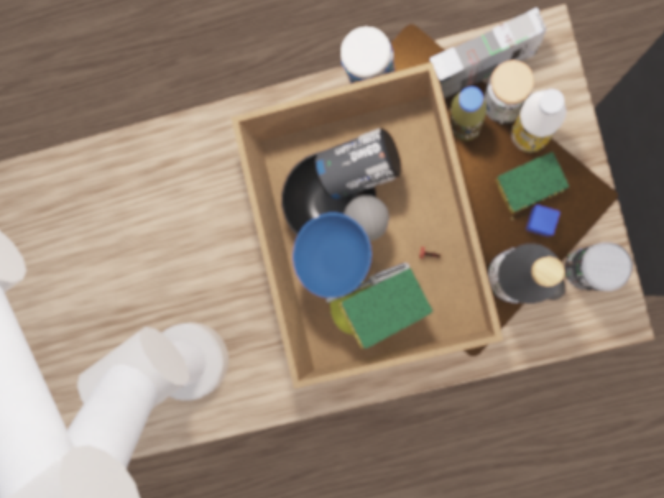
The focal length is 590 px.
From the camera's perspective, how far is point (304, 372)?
88.6cm

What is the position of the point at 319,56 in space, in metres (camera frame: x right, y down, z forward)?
(-0.034, -0.586, 1.846)

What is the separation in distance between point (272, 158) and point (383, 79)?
24.0cm

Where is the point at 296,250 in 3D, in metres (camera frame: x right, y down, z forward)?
(-0.050, 0.003, 0.864)

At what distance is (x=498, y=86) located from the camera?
0.830m

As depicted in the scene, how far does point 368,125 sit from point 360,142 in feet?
0.427

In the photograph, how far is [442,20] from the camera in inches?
70.46

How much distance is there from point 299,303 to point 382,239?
0.169 metres

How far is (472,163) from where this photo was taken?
934mm

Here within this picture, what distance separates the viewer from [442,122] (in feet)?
2.711

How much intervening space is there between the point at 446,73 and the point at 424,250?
26.9 centimetres

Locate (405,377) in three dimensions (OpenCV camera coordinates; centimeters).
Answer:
(11.7, 20.5, 93.0)

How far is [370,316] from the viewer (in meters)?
0.818

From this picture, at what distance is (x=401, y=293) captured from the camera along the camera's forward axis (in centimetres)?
82.6

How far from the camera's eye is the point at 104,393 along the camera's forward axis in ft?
2.255

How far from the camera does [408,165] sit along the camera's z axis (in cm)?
94.8
